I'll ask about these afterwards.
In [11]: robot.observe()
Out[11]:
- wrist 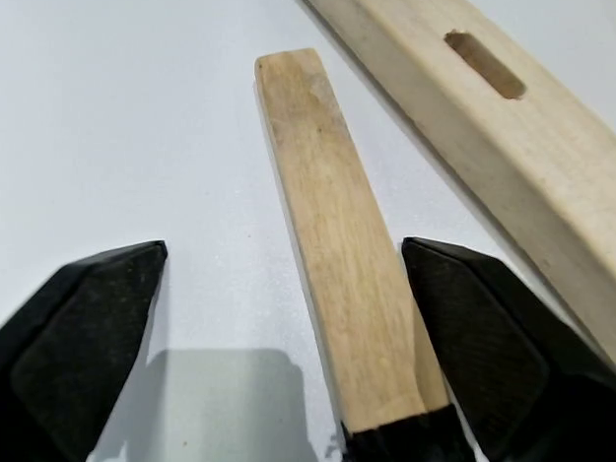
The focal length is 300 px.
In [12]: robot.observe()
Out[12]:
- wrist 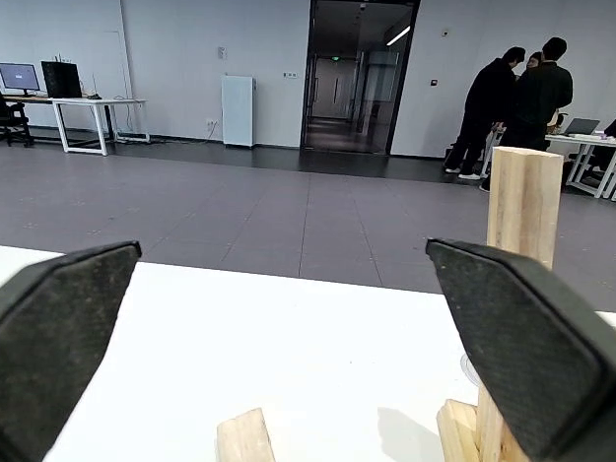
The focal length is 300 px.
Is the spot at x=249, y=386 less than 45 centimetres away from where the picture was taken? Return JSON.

{"answer": true}

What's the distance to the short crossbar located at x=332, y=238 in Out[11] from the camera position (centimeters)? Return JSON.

{"answer_cm": 8.0}

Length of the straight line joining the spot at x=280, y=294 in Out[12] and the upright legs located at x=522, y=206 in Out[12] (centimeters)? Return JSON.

{"answer_cm": 31.0}

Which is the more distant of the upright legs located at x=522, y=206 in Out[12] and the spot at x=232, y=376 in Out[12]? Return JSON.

{"answer": "spot at x=232, y=376 in Out[12]"}

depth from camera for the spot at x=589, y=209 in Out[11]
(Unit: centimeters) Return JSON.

{"answer_cm": 7.8}

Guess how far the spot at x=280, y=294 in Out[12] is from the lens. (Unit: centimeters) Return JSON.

{"answer_cm": 41.1}

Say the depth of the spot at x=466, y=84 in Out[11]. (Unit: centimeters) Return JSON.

{"answer_cm": 9.6}

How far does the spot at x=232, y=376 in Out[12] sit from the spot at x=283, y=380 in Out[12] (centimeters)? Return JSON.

{"answer_cm": 5.0}

